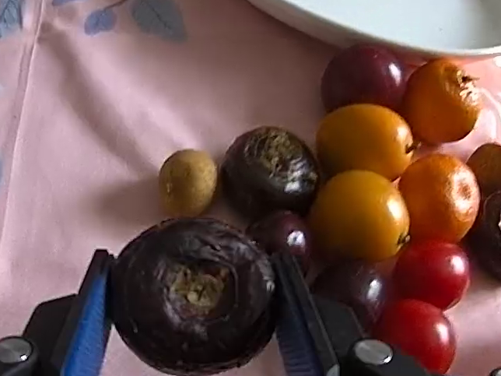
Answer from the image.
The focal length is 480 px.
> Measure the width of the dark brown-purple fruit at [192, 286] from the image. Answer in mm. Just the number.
36
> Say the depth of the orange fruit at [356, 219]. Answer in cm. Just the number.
15.5
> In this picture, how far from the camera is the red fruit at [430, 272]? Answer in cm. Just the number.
15.0
